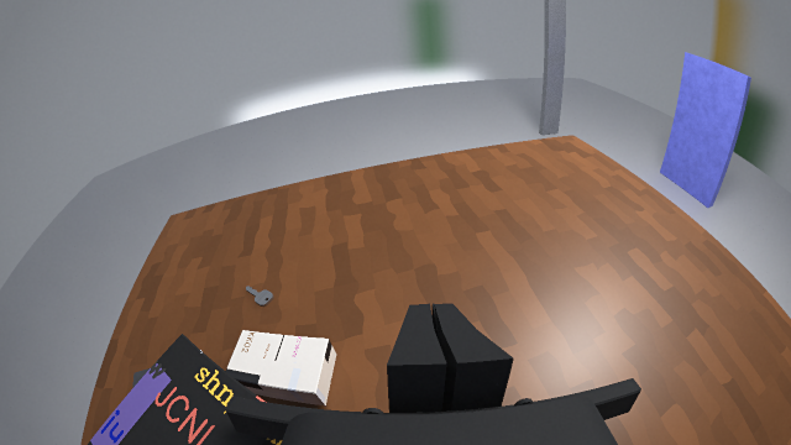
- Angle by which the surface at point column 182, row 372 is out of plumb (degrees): 90
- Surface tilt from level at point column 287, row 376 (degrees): 0
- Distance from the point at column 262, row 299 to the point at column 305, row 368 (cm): 12
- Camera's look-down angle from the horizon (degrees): 37
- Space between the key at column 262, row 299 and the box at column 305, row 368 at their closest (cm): 5
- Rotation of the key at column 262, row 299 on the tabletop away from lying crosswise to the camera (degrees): 30
